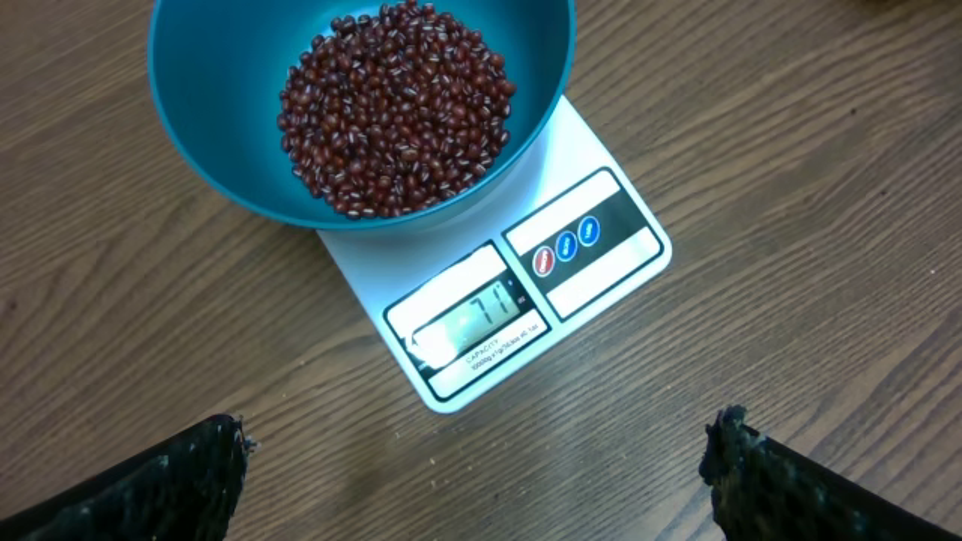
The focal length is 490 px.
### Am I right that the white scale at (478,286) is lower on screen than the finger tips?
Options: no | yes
no

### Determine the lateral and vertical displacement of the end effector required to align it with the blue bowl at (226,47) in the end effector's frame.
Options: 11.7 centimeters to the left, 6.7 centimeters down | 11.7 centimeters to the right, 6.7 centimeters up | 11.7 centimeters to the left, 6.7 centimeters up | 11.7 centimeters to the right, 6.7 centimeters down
11.7 centimeters to the left, 6.7 centimeters up

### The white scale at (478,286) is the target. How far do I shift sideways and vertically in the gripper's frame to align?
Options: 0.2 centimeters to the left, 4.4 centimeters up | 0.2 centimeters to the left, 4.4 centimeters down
0.2 centimeters to the left, 4.4 centimeters down

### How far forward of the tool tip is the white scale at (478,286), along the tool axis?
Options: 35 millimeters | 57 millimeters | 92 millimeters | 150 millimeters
150 millimeters

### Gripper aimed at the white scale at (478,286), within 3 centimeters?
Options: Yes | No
No

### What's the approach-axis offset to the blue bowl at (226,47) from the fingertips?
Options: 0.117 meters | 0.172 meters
0.172 meters

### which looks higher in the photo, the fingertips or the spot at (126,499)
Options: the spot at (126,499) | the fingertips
the fingertips

